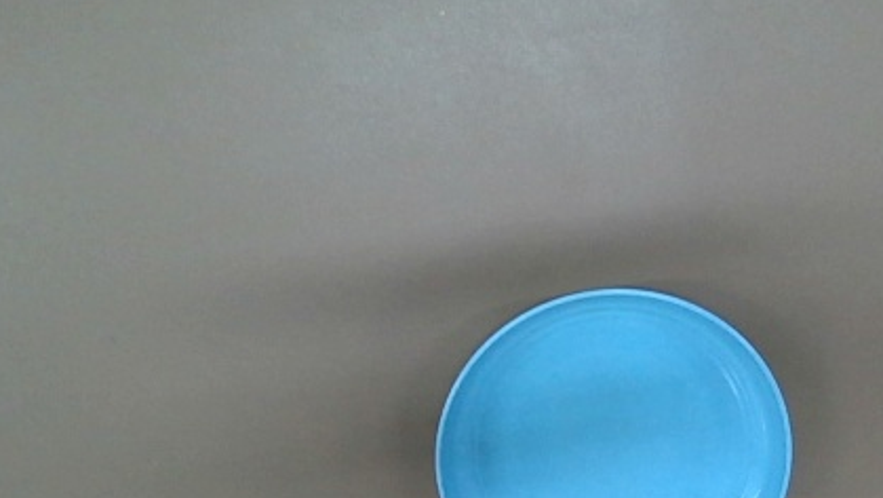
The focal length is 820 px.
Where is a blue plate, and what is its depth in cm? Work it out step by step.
Position in the image: (616, 439)
Edges: (437, 454), (791, 454)
Apparent span = 791 - 437 = 354 px
Real span: about 19.7 cm
Depth = focal length * real span / apparent span = 820 * 19.7 / 354 = 45.6 cm
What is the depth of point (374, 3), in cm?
41.1
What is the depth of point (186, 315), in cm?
44.8
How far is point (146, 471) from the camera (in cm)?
47.1
